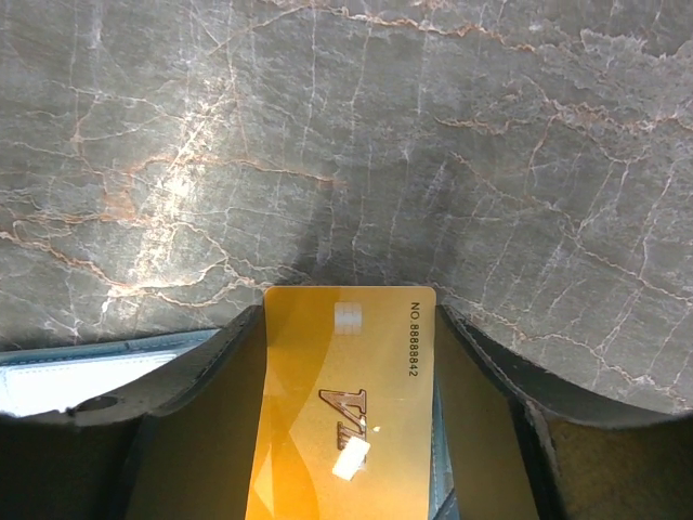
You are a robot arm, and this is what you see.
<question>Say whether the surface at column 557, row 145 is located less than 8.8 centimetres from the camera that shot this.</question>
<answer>no</answer>
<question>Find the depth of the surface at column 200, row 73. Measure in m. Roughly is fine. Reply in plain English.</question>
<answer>The depth of the surface at column 200, row 73 is 0.14 metres.</answer>
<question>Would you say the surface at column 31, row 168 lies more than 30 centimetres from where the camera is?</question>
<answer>no</answer>
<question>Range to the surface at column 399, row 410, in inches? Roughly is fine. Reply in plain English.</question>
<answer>The distance from the camera to the surface at column 399, row 410 is 6 inches.</answer>
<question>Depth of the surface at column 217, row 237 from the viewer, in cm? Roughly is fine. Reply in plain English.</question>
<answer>The distance from the camera to the surface at column 217, row 237 is 15 centimetres.</answer>
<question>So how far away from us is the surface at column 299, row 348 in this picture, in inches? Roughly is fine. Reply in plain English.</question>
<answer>The camera sees the surface at column 299, row 348 at a depth of 6 inches.</answer>
